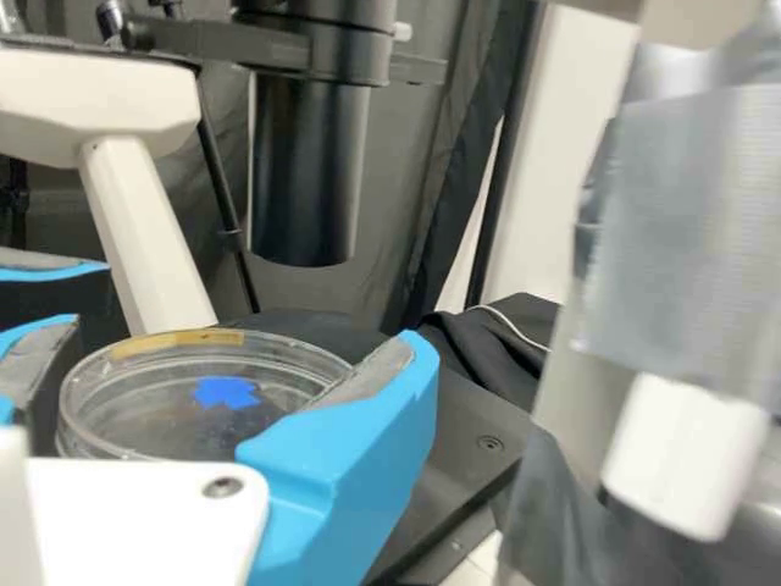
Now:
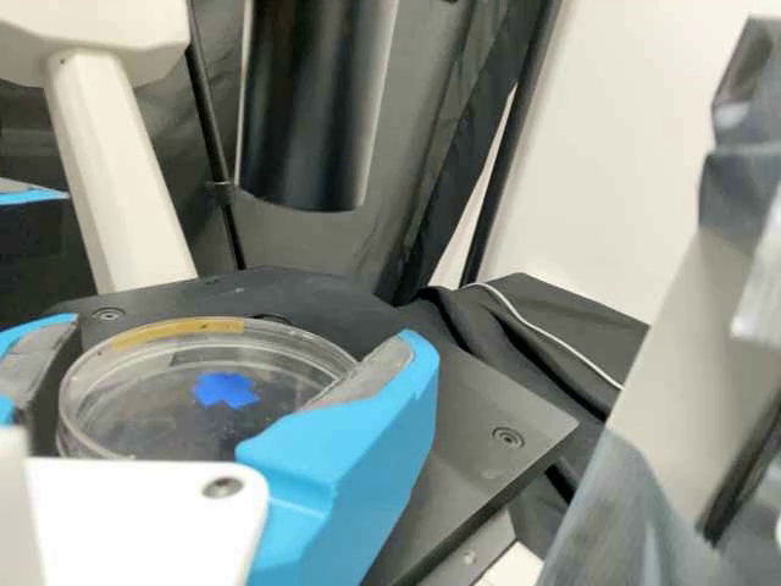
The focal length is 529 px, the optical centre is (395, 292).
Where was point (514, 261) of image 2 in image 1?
[515, 282]
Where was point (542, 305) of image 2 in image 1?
[543, 324]
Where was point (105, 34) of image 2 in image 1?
[129, 121]
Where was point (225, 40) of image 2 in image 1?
[229, 100]
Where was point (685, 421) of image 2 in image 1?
[580, 412]
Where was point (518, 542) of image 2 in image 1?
[496, 530]
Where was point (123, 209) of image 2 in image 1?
[152, 268]
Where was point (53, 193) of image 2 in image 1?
[99, 264]
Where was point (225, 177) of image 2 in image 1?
[235, 226]
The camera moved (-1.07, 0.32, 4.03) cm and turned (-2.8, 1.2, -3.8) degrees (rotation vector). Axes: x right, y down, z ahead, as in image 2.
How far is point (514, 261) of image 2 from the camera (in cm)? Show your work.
In image 1: (515, 282)
Lens distortion: small
Corrected for the turn = (515, 282) rotated by (2.8, -1.2, 3.8) degrees = (505, 264)
Disparity in x = 505 - 514 = -9 px, too small to triangulate
Depth: about 104.9 cm
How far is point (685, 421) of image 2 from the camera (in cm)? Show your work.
In image 1: (580, 412)
Lens distortion: small
Corrected for the turn = (580, 412) rotated by (2.8, -1.2, 3.8) degrees = (558, 396)
Disparity in x = 558 - 685 = -127 px
Pixels from centre = 558 - 395 = 163 px
Depth = (focal length * move right - pixels from centre * move ahead) / disparity = (529 * (-1.07) - 163 * 4.03) / (-127) = (-566.03 - 656.89) / (-127) = -1222.92 / (-127) = 9.6 cm
